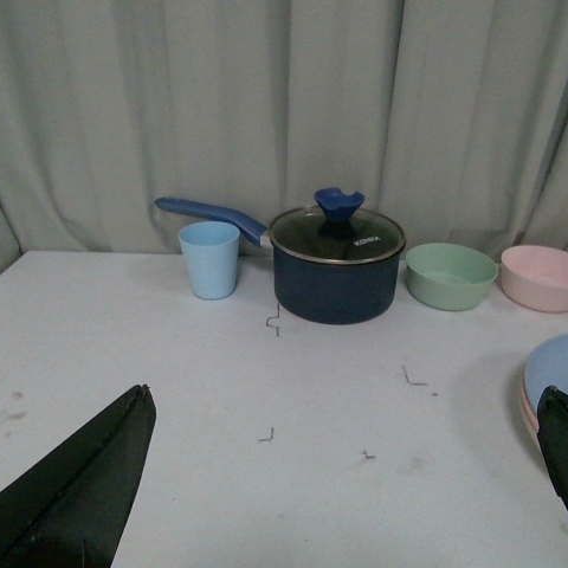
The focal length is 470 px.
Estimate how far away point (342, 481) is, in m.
0.39
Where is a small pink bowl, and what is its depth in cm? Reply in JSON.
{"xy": [552, 272], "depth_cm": 66.7}
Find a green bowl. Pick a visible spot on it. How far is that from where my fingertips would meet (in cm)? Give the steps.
Where the fingertips would meet: pixel (334, 390), depth ≈ 10.2 cm
Green bowl: pixel (460, 289), depth ≈ 58.4 cm
Forward = object depth - fingertip depth = 58.4 - 10.2 = 48.2 cm
Right of the fingertips ≈ 19.9 cm
Down from the fingertips ≈ -2.4 cm
Total distance = sqrt(forward^2 + right^2 + down^2) = sqrt(48.2^2 + 19.9^2 + (-2.4)^2) = 52.2 cm
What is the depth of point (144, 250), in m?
0.71
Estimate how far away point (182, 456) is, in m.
0.41
